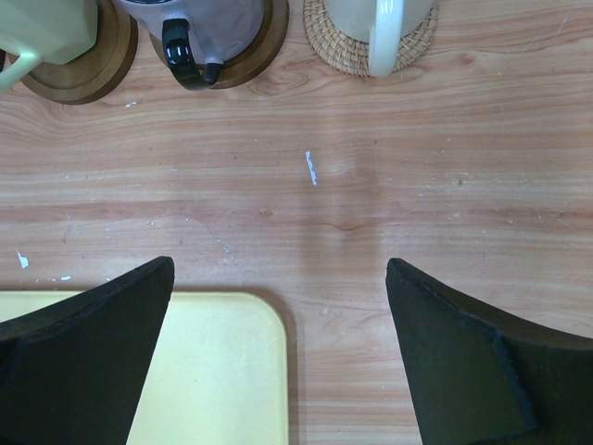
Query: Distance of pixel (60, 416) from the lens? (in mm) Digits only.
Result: 80
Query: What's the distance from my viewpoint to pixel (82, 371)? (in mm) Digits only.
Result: 87
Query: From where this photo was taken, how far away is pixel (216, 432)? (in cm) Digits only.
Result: 27
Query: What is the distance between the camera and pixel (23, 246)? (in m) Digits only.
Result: 0.30
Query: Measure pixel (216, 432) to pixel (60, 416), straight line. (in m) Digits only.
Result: 0.23
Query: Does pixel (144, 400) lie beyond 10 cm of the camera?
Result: Yep.
